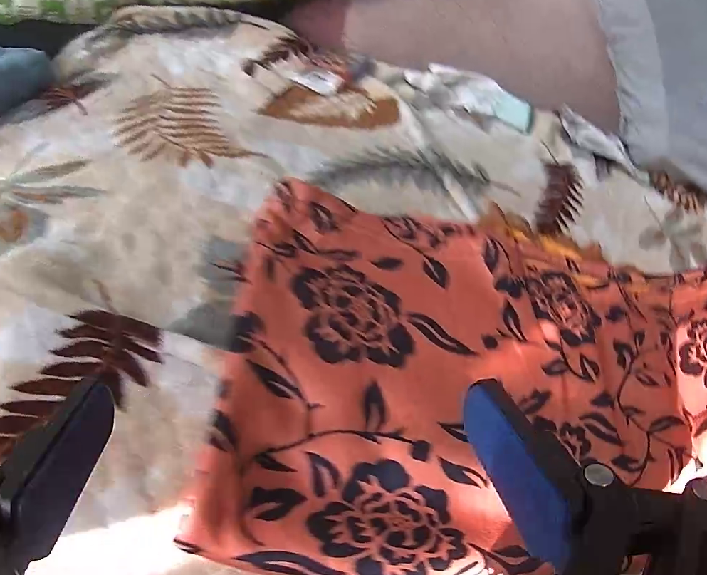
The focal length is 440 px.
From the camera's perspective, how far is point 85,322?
0.222 metres

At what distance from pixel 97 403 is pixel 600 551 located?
113 millimetres

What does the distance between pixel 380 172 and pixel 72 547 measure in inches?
14.72

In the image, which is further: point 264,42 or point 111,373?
point 264,42

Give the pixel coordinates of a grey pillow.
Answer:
(671, 68)

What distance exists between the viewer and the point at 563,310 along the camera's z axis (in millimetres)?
303

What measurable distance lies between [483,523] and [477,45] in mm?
579

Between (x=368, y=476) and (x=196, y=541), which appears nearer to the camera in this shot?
(x=196, y=541)

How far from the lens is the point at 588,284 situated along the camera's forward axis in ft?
1.114

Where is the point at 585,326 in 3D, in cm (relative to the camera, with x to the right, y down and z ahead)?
(17.5, 3.1, 29.5)

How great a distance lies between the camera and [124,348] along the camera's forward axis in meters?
0.224

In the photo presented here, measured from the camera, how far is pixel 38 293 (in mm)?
218

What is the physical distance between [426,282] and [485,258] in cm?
5.7

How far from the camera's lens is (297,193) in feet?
0.960

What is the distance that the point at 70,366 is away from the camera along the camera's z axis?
205 mm

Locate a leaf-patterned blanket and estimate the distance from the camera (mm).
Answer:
[2,269], 219 mm

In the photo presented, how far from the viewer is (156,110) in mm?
384

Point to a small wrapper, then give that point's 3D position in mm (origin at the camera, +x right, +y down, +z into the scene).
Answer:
[315, 78], at (-40, -251, 484)

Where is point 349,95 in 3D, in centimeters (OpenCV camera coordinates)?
(0.1, -22.6, 48.1)

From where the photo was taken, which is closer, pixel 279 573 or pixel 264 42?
pixel 279 573
